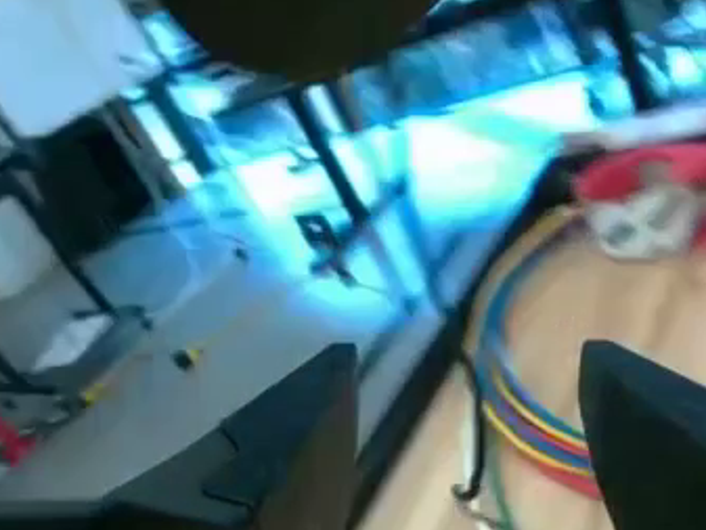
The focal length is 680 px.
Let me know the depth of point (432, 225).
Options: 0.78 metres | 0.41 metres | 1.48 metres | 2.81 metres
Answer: 2.81 metres
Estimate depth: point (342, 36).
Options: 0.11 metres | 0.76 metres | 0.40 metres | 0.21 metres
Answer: 0.11 metres
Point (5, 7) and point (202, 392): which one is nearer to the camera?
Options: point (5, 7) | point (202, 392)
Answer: point (202, 392)
